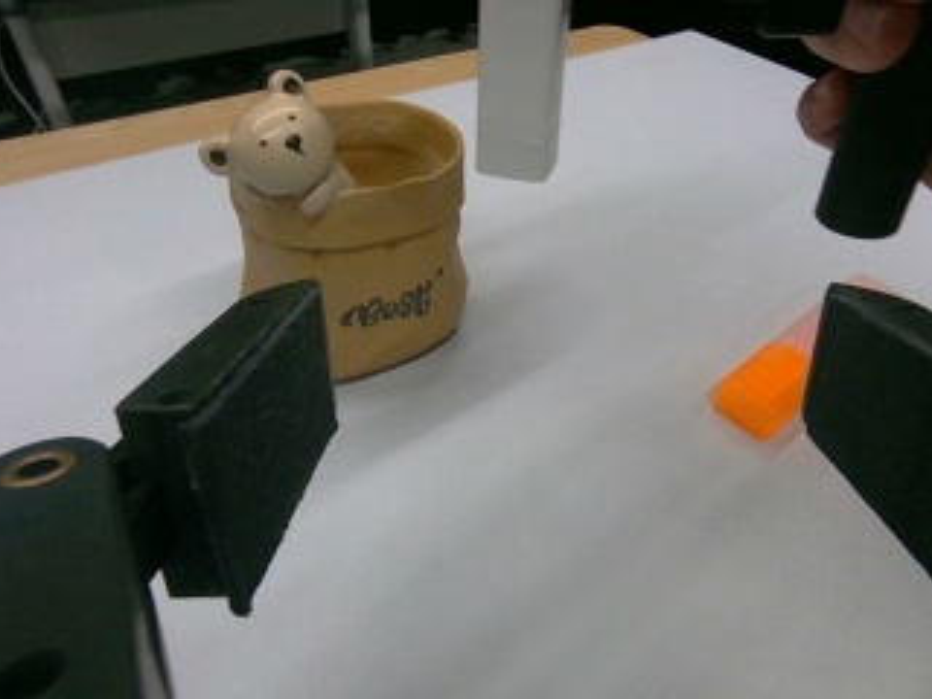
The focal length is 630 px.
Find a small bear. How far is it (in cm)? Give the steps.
Pixel: (278, 161)
Edge pixels: (249, 193), (324, 120)
Size in the image = √((324 − 249)² + (193 − 120)²) = 105 px
Actual size ≈ 2.9 cm
Distance from the camera = focal length × actual size / size in the image = 630 × 2.9 / 105 = 17.4 cm
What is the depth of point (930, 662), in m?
0.175
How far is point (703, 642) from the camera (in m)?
0.175
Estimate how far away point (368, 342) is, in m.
0.221
